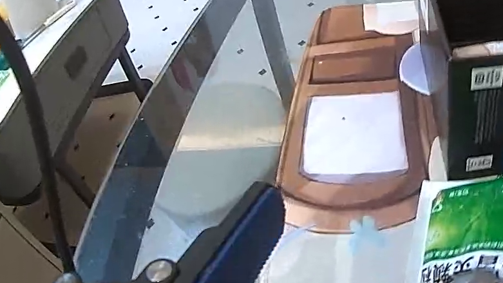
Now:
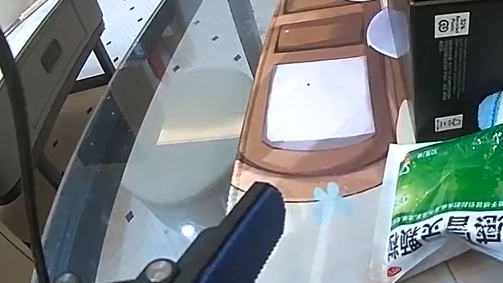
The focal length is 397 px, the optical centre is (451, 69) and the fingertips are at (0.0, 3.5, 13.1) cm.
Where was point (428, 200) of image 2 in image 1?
[459, 238]
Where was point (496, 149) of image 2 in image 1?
out of view
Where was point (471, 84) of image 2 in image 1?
[501, 128]
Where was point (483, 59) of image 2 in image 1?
out of view
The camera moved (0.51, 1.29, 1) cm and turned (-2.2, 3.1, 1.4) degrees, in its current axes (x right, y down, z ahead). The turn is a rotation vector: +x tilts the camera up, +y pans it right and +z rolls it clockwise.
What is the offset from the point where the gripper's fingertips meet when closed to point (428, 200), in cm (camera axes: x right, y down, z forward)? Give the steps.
In image 1: (459, 238)
Lens distortion: too large to triangulate
Depth ≈ 13.8 cm
Right of the camera ≈ -0.9 cm
Down from the camera ≈ 4.7 cm
From the fingertips = (right, down, depth) − fingertips = (-0.9, 4.7, 13.8) − (0.0, 3.5, 13.1) = (-0.9, 1.2, 0.7) cm
Between the fingers? maybe
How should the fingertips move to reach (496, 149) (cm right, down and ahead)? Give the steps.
In image 1: out of view, so can't triangulate
Depth ≈ 14.2 cm
Right of the camera = (x − centre x) × depth / focal length = (496 − 451) × 14.2 / 397 = 1.6 cm
Down from the camera = (y − centre y) × depth / focal length = (149 − 69) × 14.2 / 397 = 2.9 cm
From the fingertips = (right, down, depth) − fingertips = (1.6, 2.9, 14.2) − (0.0, 3.5, 13.1) = (1.6, -0.6, 1.1) cm
Between the fingers? maybe
